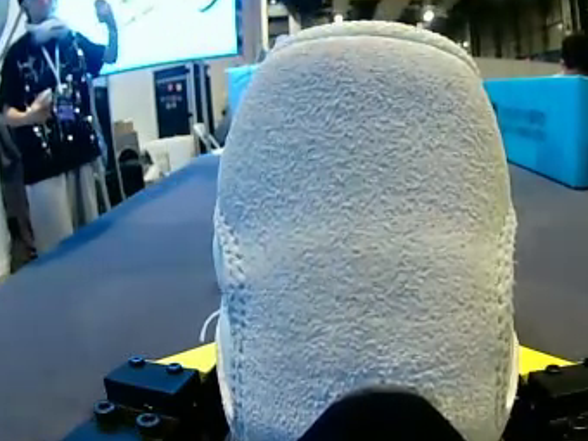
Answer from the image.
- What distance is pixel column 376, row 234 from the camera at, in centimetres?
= 6.9
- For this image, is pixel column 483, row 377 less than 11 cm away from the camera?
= Yes
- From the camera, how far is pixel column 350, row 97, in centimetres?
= 7.2
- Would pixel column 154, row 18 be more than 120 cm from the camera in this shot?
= Yes
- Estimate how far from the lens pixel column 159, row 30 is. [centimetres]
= 163.9
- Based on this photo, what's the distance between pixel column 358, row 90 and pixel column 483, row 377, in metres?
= 0.066
